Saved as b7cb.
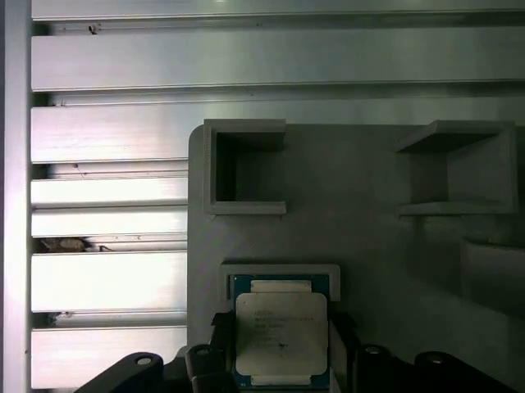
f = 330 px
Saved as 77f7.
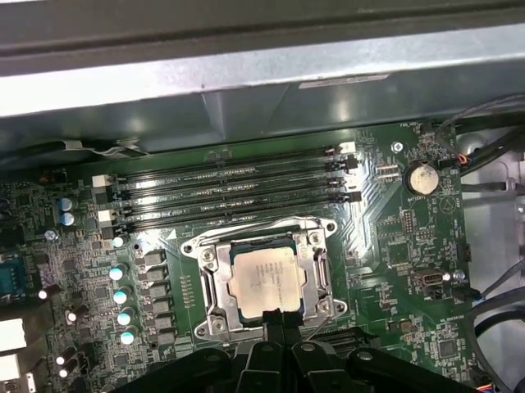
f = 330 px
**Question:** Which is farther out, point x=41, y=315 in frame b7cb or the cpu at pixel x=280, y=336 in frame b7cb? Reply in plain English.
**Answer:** point x=41, y=315 in frame b7cb

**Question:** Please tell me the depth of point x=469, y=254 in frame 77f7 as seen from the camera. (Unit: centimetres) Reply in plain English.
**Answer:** 22.3 cm, roughly.

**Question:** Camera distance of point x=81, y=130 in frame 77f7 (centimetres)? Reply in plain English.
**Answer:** Around 14.4 cm.

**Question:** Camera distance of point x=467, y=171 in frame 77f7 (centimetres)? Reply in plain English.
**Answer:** About 23.6 cm.

